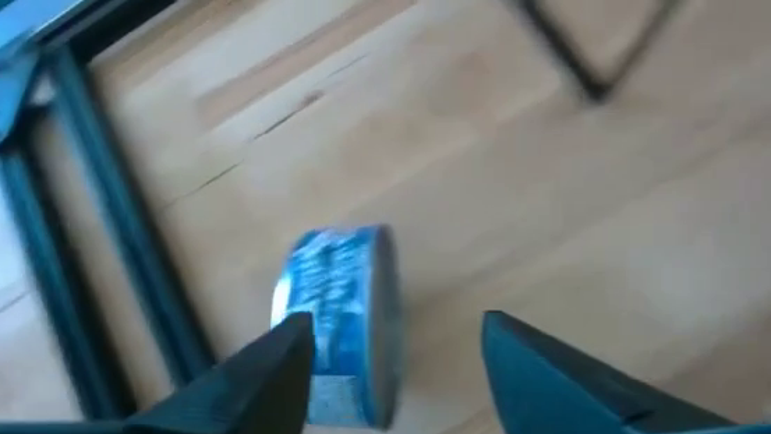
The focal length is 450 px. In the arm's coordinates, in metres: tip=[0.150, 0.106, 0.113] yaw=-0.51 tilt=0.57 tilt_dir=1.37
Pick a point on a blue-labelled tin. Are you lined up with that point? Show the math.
Blue-labelled tin: at (336, 285)
Spot straight below the gripper: (430, 339)
Gap right in the image ≈ -0.025 m
Gap up in the image ≈ 0.016 m
Image right, in the arm's axes = (cos(yaw), sin(yaw)) = (cos(-0.51), sin(-0.51)) = (0.873, -0.488)
Image up, in the arm's axes = (-sin(yaw), cos(yaw)) = (0.488, 0.873)
Move = gap right * image right + gap up * image up = -0.025 * (0.873, -0.488) + 0.016 * (0.488, 0.873) = (-0.014, 0.026) m
Target = tip + move = (0.150, 0.106) + (-0.014, 0.026) = (0.136, 0.132) m
Distance to move = sqrt((-0.014)^2 + 0.026^2) = 0.030 m
Lined up (within 0.02 m)? 0.030 >= 0.02, so no
